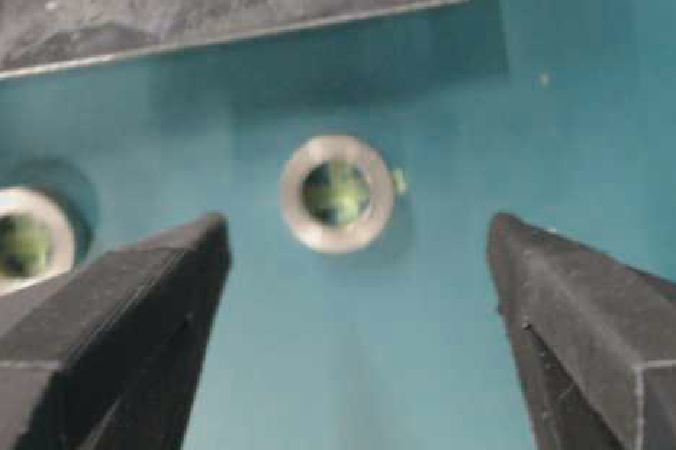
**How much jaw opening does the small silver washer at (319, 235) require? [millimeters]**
Close to 24 millimeters.

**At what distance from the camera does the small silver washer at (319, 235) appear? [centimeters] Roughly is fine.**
The depth is 20 centimeters.

